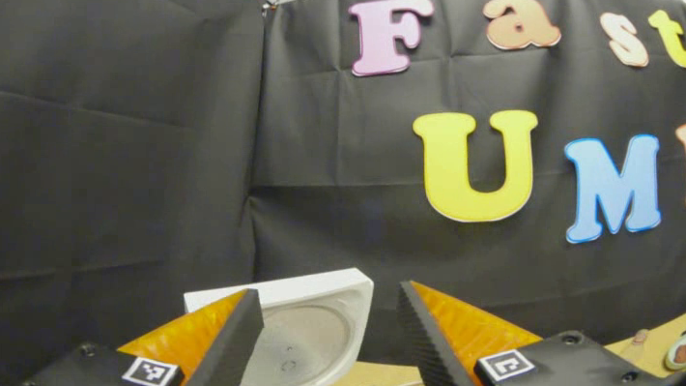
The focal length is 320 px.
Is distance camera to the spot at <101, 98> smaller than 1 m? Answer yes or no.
yes
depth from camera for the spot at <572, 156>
0.662 m
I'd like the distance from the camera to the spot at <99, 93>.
0.506 m
